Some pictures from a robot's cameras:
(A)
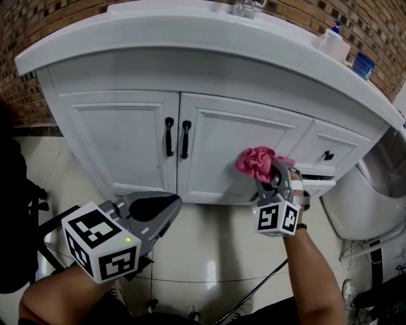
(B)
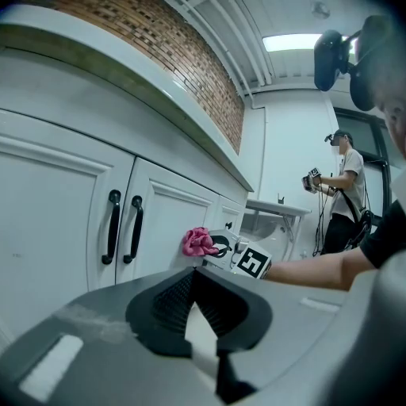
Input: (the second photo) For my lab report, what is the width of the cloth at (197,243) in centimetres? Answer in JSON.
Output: {"estimate_cm": 8.0}
